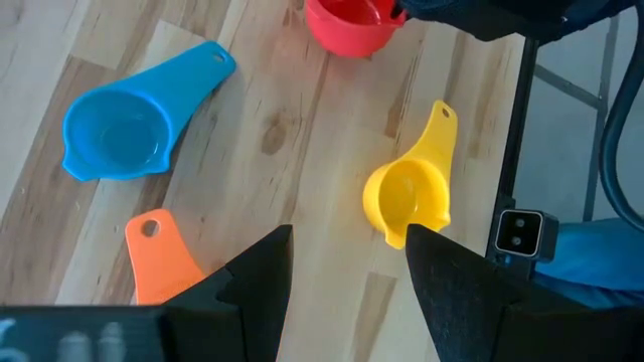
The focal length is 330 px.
If the red cup near (358, 33) should be pushed away from the blue cup near (128, 117), do the fingers go on its right or left side in the camera image? Return JSON.
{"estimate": "left"}
If a curtain were drawn across the photo starting from the left edge, would the orange handle be hidden before the centre is? Return JSON.
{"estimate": "yes"}
If a wiper moved leftward across the whole photo, which would it pass later, the orange handle or the red cup near (358, 33)? Return JSON.
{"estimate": "the orange handle"}
